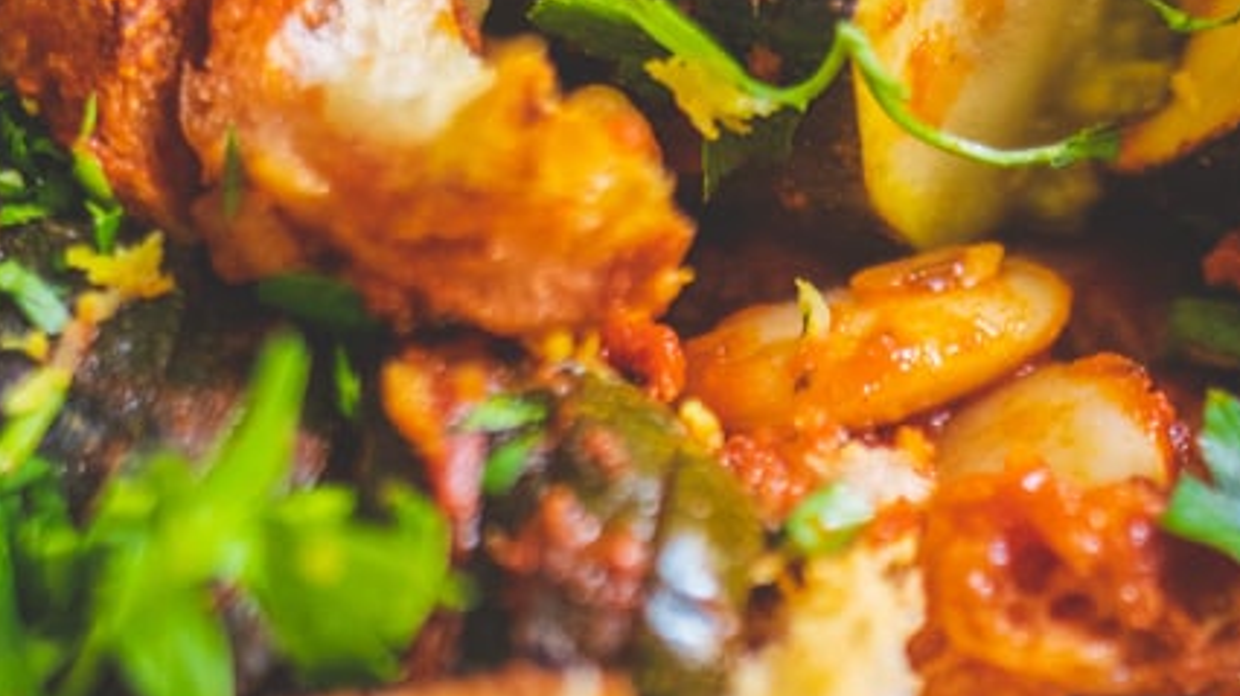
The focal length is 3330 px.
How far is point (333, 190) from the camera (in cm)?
23.0
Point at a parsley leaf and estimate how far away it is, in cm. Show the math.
Location: (758, 97)
Edge pixels: (528, 13), (1107, 152)
Apparent size = √((1107 − 528)² + (152 − 13)²) = 595 px
Physical size ≈ 4.2 cm
Depth = focal length × physical size / apparent size = 3330 × 4.2 / 595 = 23.5 cm
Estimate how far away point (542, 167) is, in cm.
22.7
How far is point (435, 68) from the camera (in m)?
0.232
